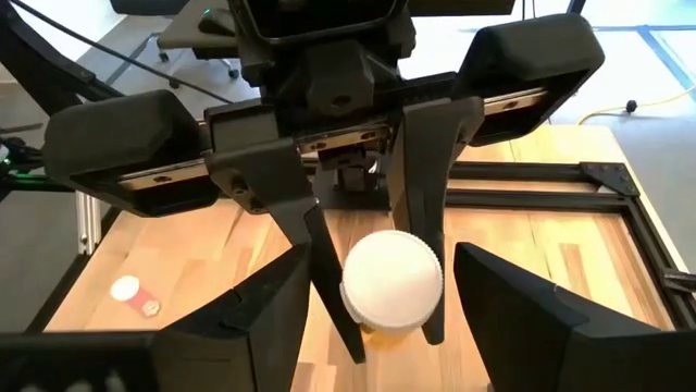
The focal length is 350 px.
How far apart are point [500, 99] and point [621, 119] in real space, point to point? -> about 2.17m
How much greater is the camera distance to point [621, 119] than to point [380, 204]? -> about 1.32m
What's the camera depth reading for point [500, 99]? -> about 0.13m
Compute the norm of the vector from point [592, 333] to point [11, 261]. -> about 2.09m
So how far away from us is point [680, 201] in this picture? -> about 1.47m
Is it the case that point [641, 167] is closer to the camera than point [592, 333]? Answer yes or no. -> no
